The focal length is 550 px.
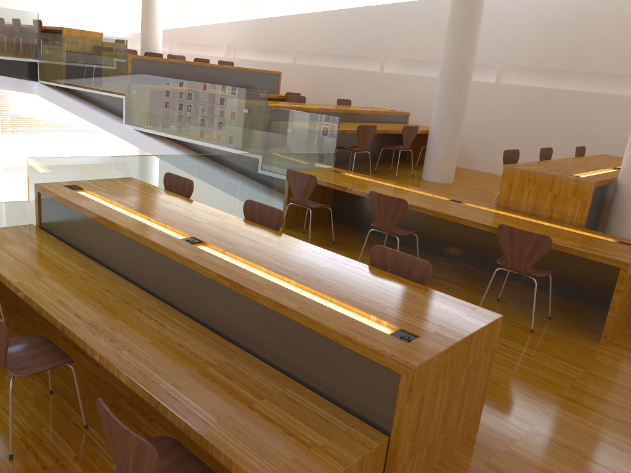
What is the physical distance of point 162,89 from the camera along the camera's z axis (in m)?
7.67

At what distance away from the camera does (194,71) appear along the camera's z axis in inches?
354

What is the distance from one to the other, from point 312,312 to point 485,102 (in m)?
7.29

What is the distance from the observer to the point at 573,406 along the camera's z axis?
2.94 meters

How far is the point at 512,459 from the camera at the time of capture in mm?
2449

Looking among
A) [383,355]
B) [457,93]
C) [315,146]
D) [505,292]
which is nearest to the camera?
[383,355]

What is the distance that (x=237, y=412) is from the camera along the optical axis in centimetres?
208

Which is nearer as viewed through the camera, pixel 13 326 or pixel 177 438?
pixel 177 438

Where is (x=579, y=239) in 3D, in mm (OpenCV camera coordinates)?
(1949, 25, 4034)

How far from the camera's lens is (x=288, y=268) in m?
2.76

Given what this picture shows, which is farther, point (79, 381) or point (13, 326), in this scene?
point (13, 326)

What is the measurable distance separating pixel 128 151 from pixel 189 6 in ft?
15.5

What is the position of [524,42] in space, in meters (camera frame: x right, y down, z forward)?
(3.09, -2.88, 8.10)

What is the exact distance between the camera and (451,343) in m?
2.14

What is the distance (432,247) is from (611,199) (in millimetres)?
1661

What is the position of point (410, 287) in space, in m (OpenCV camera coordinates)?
(0.46, 0.25, 2.68)

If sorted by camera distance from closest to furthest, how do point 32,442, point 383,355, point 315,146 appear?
point 383,355 < point 32,442 < point 315,146

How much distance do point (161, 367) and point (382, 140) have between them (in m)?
6.71

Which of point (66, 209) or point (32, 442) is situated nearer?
point (32, 442)

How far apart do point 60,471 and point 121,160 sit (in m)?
2.55

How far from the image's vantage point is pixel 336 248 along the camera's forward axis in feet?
17.1

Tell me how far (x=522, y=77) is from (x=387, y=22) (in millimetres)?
2624

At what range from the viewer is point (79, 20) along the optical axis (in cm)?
1417
